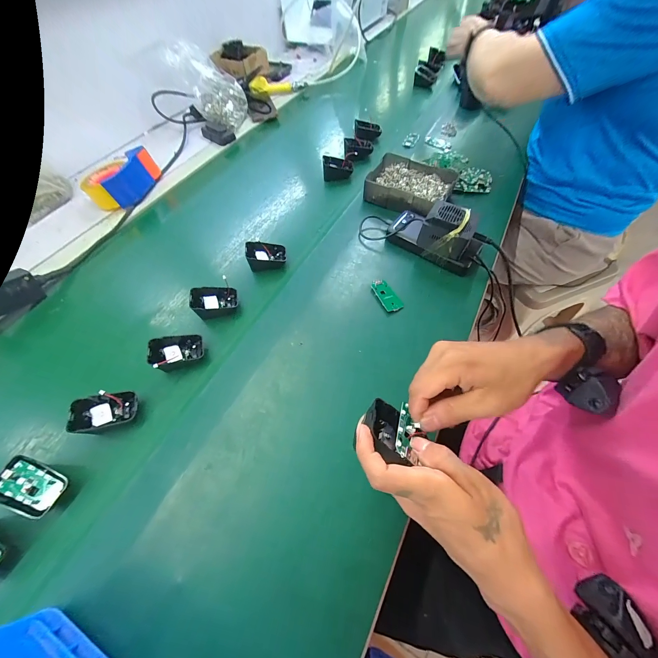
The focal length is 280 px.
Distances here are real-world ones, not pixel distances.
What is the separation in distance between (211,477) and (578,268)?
89.8cm

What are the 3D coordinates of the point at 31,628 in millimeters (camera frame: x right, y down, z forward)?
(-259, 260, 243)

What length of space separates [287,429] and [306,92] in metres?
1.079

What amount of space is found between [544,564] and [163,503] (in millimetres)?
442

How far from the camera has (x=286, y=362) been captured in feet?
1.303

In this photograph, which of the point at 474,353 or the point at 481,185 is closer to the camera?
the point at 474,353

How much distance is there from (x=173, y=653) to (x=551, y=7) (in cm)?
121.5

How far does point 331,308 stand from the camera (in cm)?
44.1

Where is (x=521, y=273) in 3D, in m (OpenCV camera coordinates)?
(0.486, -0.141, 0.704)

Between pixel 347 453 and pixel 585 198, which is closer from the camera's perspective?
pixel 347 453

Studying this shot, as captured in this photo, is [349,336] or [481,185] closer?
[349,336]

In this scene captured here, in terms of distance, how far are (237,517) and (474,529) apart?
0.244 metres

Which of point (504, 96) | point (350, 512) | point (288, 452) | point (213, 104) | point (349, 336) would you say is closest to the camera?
point (350, 512)

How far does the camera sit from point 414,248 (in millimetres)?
492

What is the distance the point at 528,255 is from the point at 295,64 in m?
1.120

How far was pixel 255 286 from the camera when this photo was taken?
1.566 feet

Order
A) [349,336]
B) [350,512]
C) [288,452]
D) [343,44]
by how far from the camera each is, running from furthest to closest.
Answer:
[343,44], [349,336], [288,452], [350,512]

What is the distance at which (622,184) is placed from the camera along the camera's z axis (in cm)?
56.3

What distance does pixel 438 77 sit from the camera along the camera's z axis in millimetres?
901

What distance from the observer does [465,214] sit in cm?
43.1

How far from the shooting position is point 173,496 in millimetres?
316

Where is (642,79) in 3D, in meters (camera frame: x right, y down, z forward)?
(0.510, -0.406, 0.455)

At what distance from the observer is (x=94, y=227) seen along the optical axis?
23.97 inches
